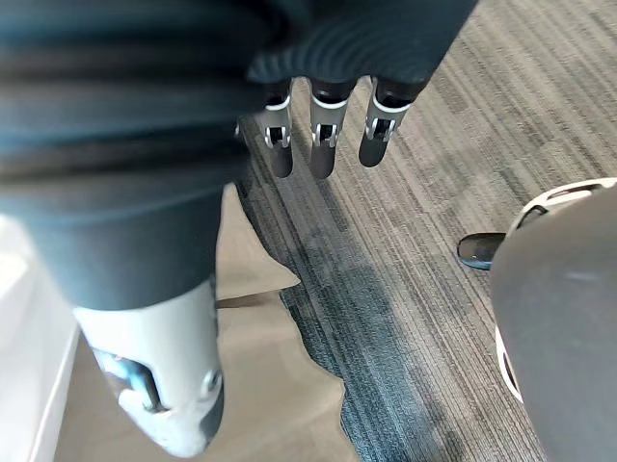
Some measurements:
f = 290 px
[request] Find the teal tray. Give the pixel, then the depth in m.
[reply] I can't tell, because I don't see any teal tray.
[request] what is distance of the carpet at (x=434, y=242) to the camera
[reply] Close to 0.572 metres.
